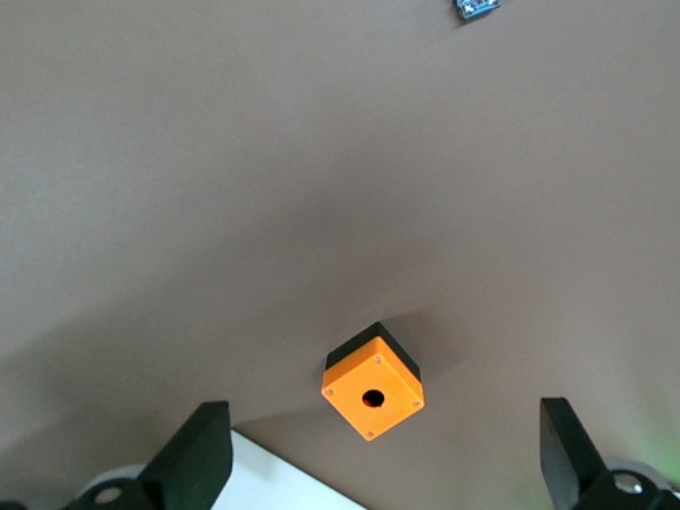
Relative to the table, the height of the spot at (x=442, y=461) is 0mm.
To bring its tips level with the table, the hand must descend 359mm.
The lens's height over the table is 496mm.
